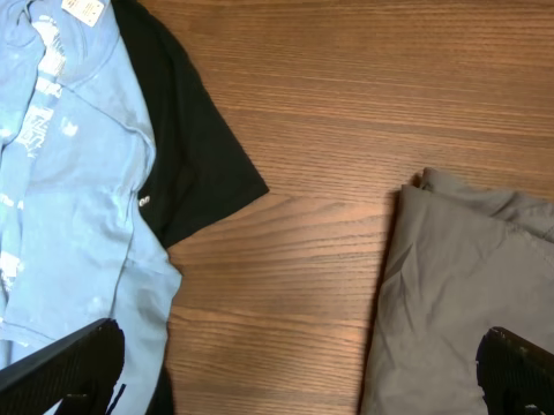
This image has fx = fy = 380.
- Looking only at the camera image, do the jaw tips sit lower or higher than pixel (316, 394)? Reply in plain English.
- In the camera image, the jaw tips appear higher than pixel (316, 394).
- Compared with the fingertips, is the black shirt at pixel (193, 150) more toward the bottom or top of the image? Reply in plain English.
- The black shirt at pixel (193, 150) is closer to the top edge than the fingertips.
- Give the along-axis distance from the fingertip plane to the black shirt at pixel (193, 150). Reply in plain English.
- It's 30.6 cm.
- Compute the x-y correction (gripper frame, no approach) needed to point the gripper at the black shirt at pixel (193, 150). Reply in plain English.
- The in-plane displacement from the gripper axis to the black shirt at pixel (193, 150) amounts to 11.5 cm to the left and 4.5 cm down.
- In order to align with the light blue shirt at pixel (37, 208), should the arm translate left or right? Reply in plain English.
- It's left for the light blue shirt at pixel (37, 208).
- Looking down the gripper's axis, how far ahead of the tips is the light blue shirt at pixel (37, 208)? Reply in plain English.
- 23.9 cm more.
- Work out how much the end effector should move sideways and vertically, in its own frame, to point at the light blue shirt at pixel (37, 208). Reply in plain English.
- To line the gripper up with the light blue shirt at pixel (37, 208) in its own frame, it should move 24.8 cm to the left and 8.0 cm down.
